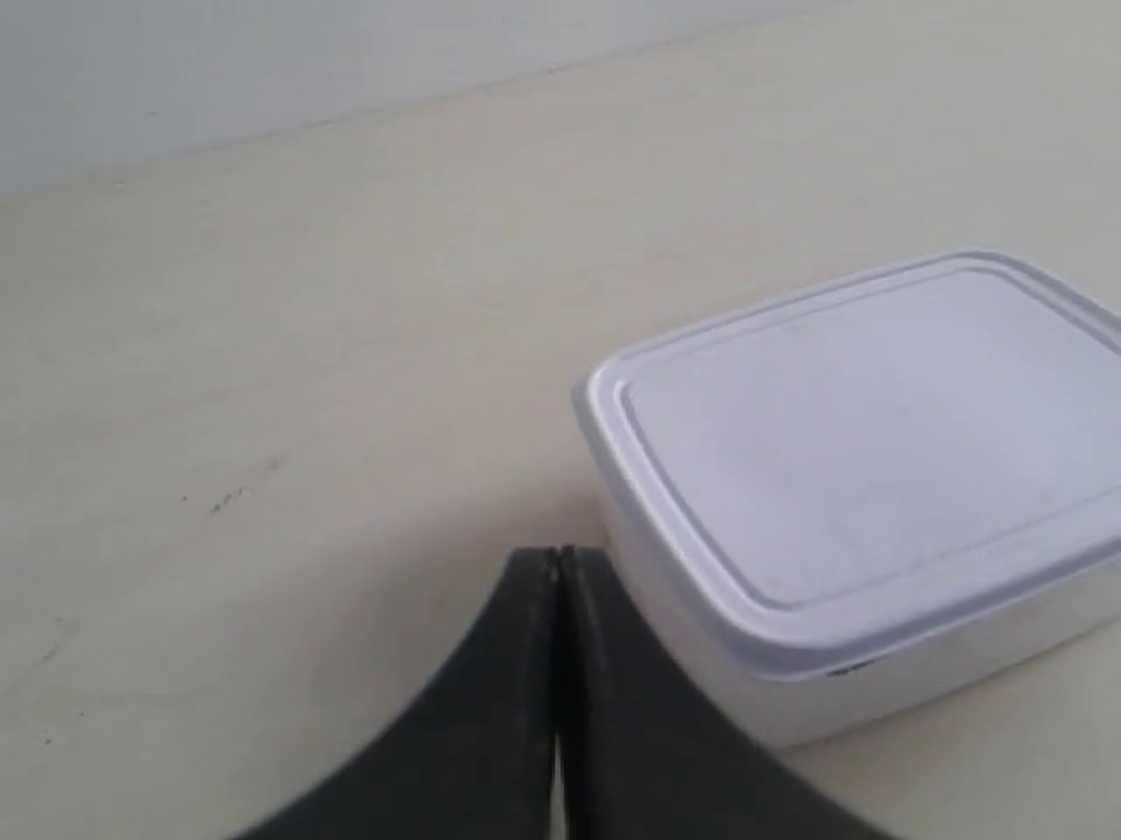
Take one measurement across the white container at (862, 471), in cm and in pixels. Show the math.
Real size: about 14.4 cm
Opposite edges: (818, 287), (944, 691)
Apparent size = sqrt((944 - 818)^2 + (691 - 287)^2) = 423 px
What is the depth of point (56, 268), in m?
0.514
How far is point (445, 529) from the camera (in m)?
0.335
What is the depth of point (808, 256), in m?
0.452
